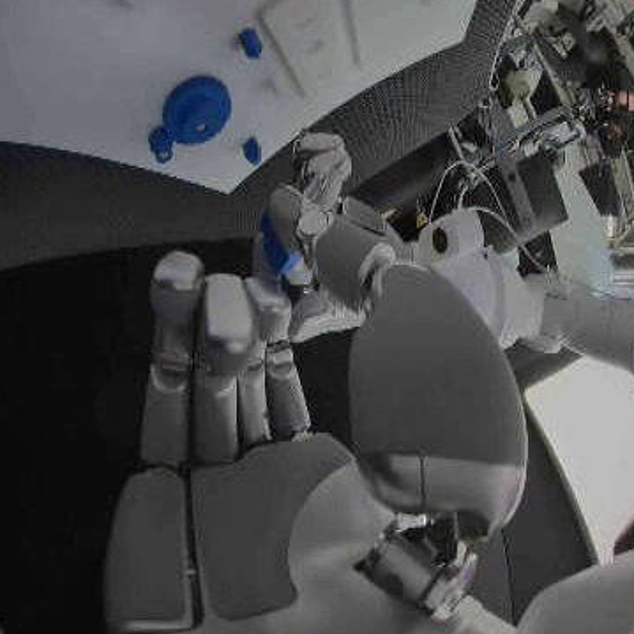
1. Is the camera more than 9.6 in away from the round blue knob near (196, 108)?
no
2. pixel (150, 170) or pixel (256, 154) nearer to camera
pixel (150, 170)
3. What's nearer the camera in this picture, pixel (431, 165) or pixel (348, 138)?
pixel (348, 138)
